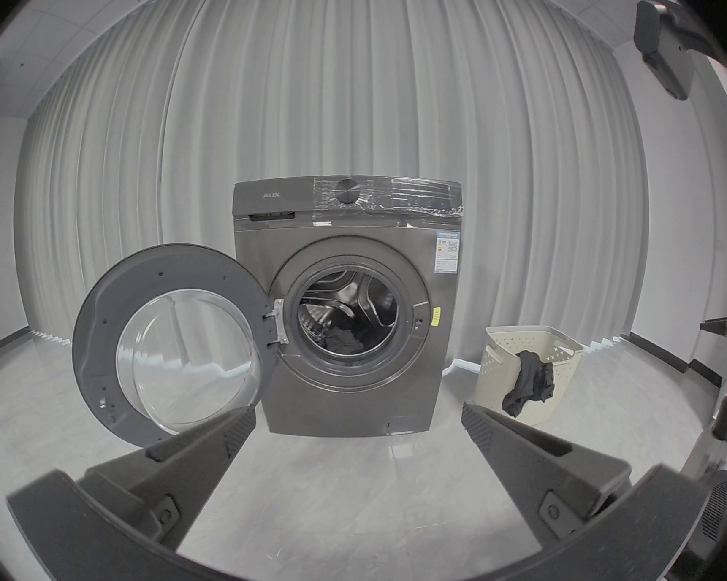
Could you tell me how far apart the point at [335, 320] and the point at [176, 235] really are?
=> Roughly 35.8 inches in a straight line.
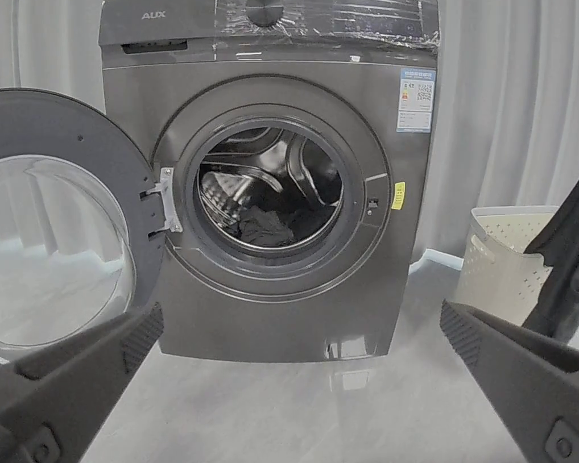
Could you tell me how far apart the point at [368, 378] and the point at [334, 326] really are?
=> Roughly 7.4 inches in a straight line.
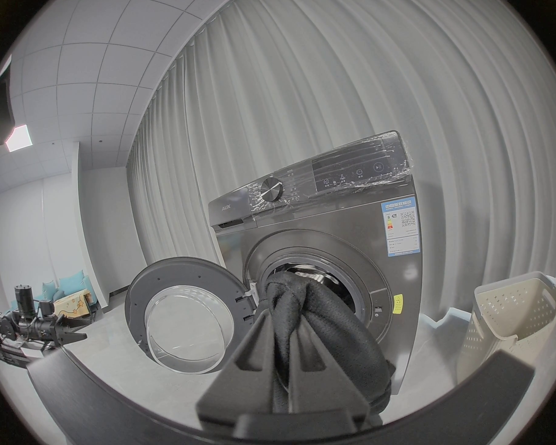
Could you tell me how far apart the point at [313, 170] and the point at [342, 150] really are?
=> Roughly 2.9 inches in a straight line.
